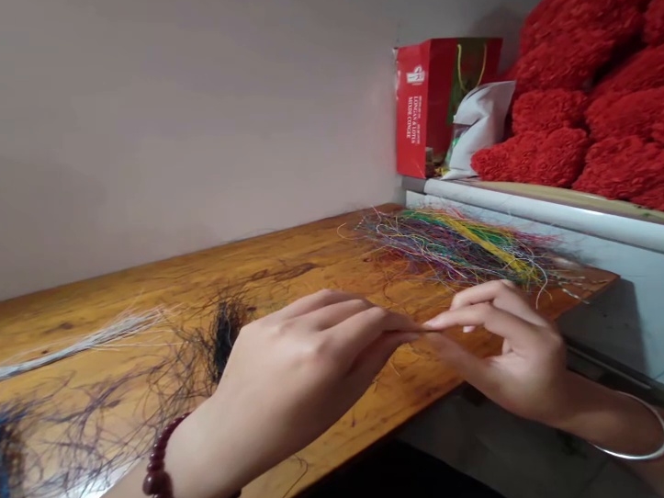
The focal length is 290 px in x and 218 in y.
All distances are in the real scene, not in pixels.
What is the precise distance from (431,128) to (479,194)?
281 millimetres

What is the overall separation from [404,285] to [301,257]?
0.27 meters

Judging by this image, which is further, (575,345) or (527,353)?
(575,345)

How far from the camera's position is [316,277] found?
0.63 metres

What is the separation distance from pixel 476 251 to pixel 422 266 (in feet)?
0.38

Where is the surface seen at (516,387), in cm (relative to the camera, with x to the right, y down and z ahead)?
(11.2, 11.2, 15.9)

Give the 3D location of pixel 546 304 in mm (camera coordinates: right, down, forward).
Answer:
(368, 125, 454)

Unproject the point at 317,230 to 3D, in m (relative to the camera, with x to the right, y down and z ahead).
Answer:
(-0.038, -0.068, 0.845)

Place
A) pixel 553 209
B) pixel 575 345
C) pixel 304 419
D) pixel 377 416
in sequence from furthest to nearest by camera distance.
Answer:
pixel 575 345 → pixel 553 209 → pixel 377 416 → pixel 304 419

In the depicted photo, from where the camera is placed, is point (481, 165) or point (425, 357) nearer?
point (425, 357)

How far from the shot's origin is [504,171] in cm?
69.3

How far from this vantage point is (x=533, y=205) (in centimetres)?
62.5

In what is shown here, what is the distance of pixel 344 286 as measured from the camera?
58.1 cm

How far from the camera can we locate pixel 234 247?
81.0 cm

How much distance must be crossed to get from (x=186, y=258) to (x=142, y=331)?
0.30 m

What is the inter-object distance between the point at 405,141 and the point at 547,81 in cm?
36.9

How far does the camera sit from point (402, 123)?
86.2 cm

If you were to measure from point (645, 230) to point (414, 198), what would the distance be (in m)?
0.61

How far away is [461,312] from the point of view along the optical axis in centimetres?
17.0

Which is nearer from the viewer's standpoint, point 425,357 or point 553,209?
point 425,357

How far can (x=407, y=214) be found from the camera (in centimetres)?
72.3

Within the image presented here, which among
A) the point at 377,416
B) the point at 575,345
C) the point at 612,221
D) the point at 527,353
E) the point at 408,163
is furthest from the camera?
the point at 408,163

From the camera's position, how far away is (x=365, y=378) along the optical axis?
15.8cm
